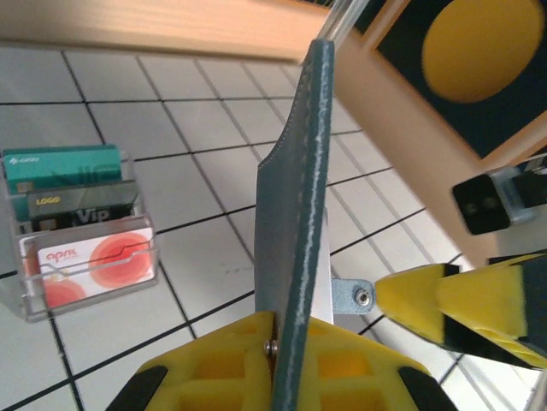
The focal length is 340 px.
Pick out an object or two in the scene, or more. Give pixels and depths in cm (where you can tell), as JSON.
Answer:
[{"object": "dark card", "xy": [81, 205], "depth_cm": 28.5}, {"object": "clear stand", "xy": [30, 300]}, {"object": "teal card", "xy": [60, 163], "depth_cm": 28.2}, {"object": "whitish card", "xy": [90, 265], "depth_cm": 27.5}, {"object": "round metal snap", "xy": [363, 296], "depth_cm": 17.1}]

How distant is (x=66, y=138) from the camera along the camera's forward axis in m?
0.375

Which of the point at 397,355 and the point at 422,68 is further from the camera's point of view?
the point at 422,68

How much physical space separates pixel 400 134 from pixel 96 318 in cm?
62.9

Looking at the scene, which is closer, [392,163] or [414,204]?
[414,204]

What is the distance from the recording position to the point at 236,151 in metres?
0.489

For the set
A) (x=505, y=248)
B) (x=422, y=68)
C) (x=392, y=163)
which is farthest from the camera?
(x=392, y=163)

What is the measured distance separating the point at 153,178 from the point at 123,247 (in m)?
0.130

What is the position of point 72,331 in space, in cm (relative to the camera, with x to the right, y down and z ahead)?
(-16.3, 10.2, 27.4)

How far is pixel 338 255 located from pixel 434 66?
0.424 m

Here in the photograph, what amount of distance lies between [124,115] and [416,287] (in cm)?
39.2

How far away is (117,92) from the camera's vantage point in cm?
45.1

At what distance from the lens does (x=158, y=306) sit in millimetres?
317

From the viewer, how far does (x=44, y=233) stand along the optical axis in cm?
25.7

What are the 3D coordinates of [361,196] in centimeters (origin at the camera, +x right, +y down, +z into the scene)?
(15.0, -1.8, 56.3)

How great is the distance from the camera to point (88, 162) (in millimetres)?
296

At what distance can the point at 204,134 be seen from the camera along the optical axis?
0.479 m

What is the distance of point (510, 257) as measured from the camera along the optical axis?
22.0 centimetres
